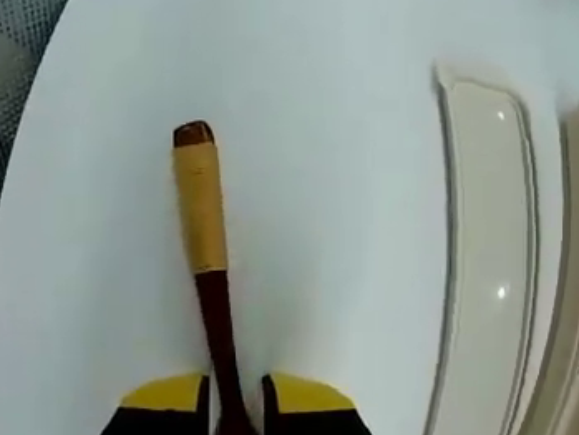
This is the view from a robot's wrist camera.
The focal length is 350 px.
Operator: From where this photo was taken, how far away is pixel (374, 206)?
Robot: That's 13.3 centimetres.
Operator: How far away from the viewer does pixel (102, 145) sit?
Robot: It's roughly 12.1 centimetres from the lens.
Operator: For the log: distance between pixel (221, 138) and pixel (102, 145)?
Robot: About 4.8 centimetres.
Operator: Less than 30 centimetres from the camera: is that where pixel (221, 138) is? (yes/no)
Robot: Yes.
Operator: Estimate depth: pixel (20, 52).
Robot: About 12.0 centimetres.
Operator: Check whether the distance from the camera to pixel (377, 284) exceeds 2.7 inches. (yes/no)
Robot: Yes.
